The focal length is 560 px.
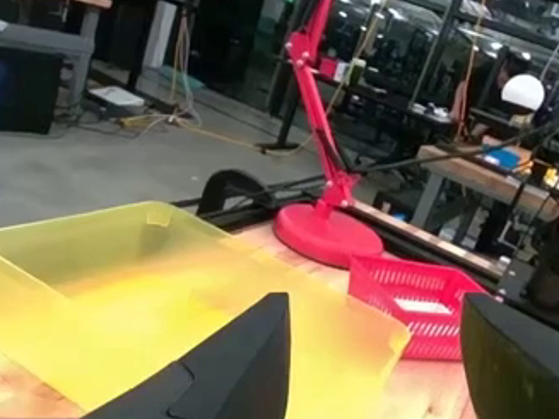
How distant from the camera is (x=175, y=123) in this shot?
4149mm

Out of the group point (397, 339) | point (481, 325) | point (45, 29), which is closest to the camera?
point (481, 325)

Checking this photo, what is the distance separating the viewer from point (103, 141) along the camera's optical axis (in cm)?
342.3

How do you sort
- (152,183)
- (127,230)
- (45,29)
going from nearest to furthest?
(127,230), (152,183), (45,29)

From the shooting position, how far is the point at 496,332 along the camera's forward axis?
0.277 ft

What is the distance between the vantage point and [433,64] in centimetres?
338.4

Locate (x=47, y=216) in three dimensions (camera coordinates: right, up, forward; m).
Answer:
(-0.913, -0.029, 2.274)

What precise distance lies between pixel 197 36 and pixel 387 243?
410.1 centimetres

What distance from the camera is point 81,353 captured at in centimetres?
31.9

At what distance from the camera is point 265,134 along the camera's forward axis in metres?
4.336

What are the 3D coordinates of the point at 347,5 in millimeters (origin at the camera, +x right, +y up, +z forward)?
(487, 1425, 3888)

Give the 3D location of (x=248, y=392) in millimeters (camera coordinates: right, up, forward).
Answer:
(-4, -24, 73)

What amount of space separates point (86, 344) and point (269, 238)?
15.35 inches

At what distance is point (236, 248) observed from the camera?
1.535 ft

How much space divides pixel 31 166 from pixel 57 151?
1.065ft

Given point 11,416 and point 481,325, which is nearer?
point 481,325

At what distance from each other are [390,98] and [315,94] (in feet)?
9.313

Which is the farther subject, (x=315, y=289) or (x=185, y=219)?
(x=185, y=219)

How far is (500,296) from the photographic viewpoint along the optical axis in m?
0.691

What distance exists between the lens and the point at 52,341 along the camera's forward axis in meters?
0.328

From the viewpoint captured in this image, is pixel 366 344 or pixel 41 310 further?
pixel 366 344

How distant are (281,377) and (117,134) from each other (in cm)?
371.0

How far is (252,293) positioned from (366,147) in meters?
3.122
